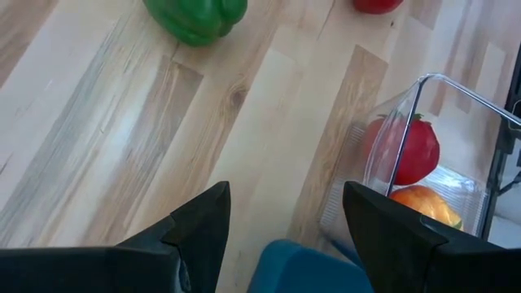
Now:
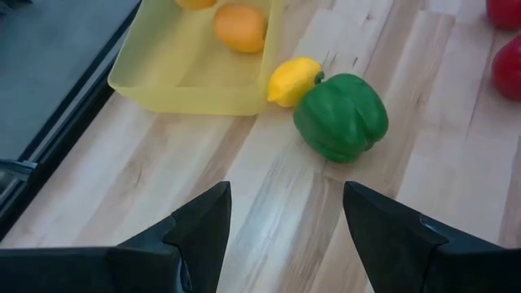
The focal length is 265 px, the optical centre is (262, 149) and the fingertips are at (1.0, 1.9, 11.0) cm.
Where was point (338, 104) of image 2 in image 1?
out of view
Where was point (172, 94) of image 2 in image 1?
out of view
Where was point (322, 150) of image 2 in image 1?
[172, 27]
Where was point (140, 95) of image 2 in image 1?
out of view
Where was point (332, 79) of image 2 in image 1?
out of view
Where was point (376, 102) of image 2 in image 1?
out of view
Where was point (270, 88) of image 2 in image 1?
out of view
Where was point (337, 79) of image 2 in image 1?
out of view
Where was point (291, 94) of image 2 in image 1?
out of view
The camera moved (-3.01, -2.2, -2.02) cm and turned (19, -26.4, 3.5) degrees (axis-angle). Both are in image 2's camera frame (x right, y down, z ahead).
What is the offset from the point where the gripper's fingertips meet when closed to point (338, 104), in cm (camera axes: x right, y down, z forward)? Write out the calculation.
Same point in image 1: out of view, so can't triangulate
Depth ≈ 23.6 cm
Right of the camera = (x − centre x) × depth / focal length = (338 − 262) × 23.6 / 265 = 6.8 cm
Down from the camera = (y − centre y) × depth / focal length = (104 − 149) × 23.6 / 265 = -4.0 cm
Offset = (right, down, depth) − fingertips = (6.8, -4.0, 23.6) − (1.0, 1.9, 11.0) = (5.8, -5.9, 12.6) cm
Would closing now pinch that exact spot? no
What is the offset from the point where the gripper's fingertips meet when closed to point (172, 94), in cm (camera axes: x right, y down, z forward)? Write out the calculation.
Same point in image 1: out of view, so can't triangulate
Depth ≈ 30.0 cm
Right of the camera = (x − centre x) × depth / focal length = (172 − 262) × 30.0 / 265 = -10.2 cm
Down from the camera = (y − centre y) × depth / focal length = (94 − 149) × 30.0 / 265 = -6.2 cm
Offset = (right, down, depth) − fingertips = (-10.2, -6.2, 30.0) − (1.0, 1.9, 11.0) = (-11.2, -8.1, 19.0) cm
Would closing now pinch that exact spot? no
